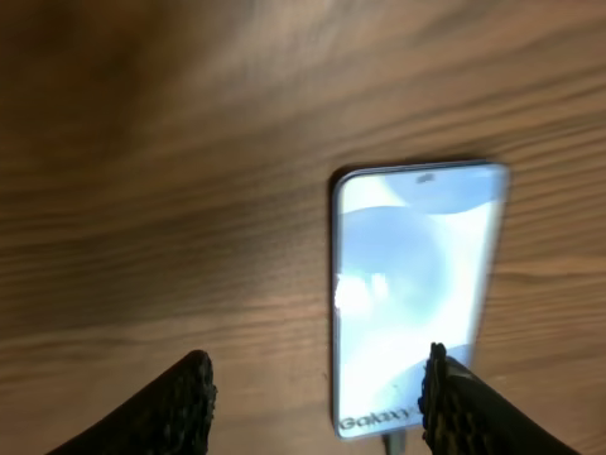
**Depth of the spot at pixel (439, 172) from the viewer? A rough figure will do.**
163 mm

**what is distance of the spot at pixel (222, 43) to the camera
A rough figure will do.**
138 mm

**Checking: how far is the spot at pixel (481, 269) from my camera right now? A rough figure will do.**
191 mm

